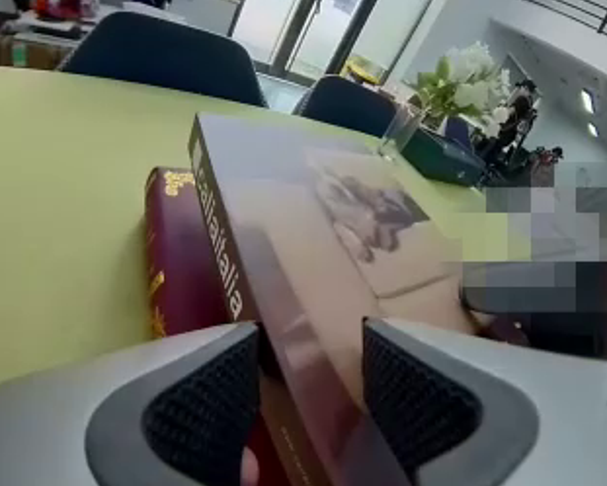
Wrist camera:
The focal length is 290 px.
Give me the range from the camera to the brown book at column 309, row 248. (in m) Roughly is fine.
Answer:
0.13 m
what is distance of the red book at column 178, row 268 to the camera
(in m) Roughly is fine.
Answer:
0.18 m
Which one is closer to the lens, pixel column 299, row 405 or pixel column 270, row 182, in this image?
Answer:
pixel column 299, row 405
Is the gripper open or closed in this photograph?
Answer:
Open, with a gap between the jaws
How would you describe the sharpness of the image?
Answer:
Somewhat soft and blurry
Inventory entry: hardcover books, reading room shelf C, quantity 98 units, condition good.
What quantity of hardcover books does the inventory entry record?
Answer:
98 units
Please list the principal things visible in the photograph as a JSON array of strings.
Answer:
["books", "yellow-green table", "dark chairs", "white flowers", "clear glass vase", "windows", "gripper jaws"]
